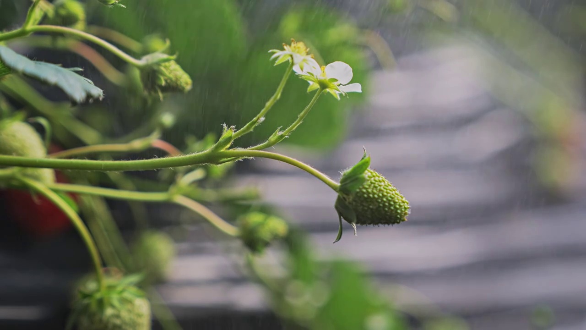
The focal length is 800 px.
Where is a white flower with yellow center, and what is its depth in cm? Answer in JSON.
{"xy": [328, 77], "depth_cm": 24.0}
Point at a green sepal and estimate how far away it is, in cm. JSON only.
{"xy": [344, 214], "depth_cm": 23.2}
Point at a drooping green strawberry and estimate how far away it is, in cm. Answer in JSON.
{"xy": [369, 198], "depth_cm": 23.0}
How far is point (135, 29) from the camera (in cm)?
35.2
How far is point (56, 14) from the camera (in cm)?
29.8
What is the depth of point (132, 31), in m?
0.355
